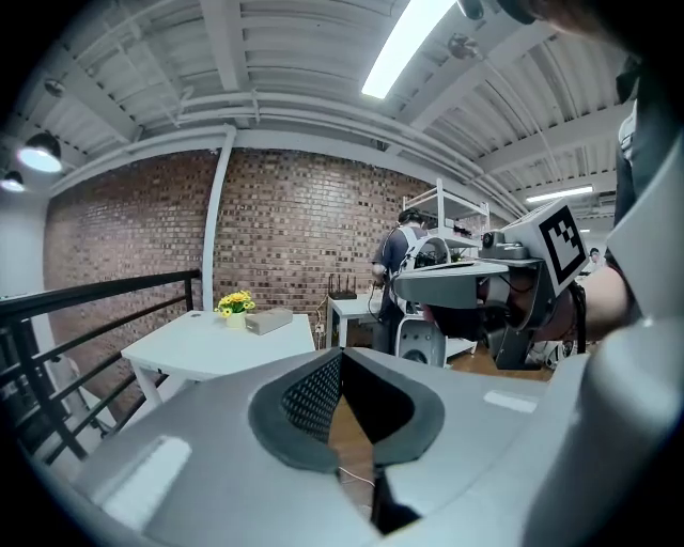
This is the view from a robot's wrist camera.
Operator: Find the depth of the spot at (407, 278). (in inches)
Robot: Roughly 5.4 inches from the viewpoint.
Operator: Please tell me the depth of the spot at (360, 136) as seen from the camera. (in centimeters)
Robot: I'd estimate 165.4 centimeters.
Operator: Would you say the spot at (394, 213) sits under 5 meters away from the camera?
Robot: Yes
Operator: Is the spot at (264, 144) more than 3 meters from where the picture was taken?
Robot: No
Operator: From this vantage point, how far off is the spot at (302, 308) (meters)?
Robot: Approximately 1.683 meters.
